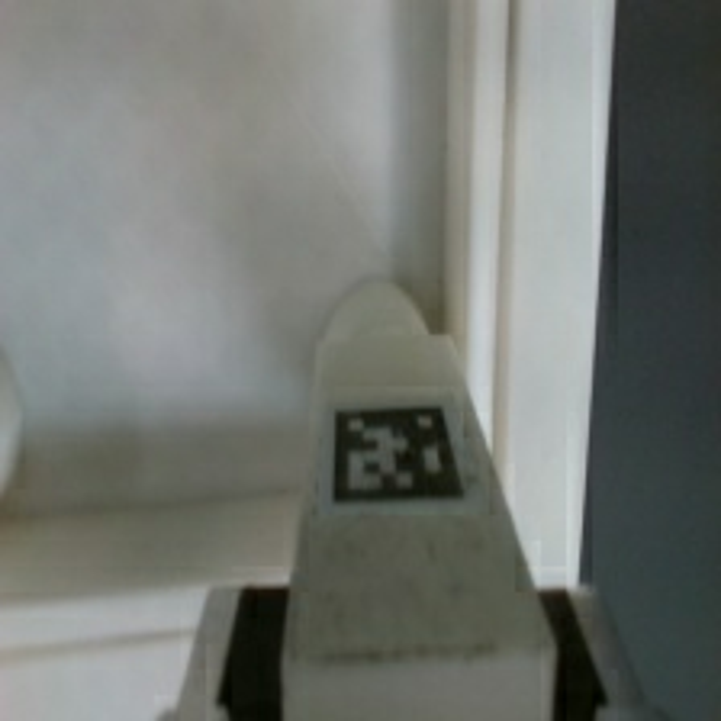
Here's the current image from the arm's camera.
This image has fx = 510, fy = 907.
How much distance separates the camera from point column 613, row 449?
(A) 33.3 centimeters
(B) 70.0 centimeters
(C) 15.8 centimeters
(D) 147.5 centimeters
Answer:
C
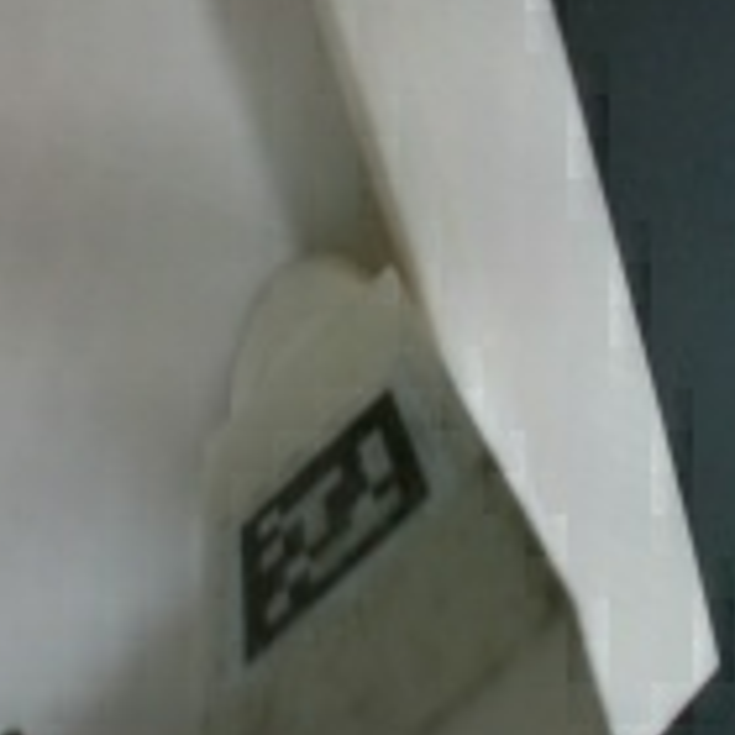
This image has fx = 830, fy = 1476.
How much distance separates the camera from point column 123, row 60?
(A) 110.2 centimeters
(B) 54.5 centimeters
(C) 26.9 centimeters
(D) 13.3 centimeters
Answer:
D
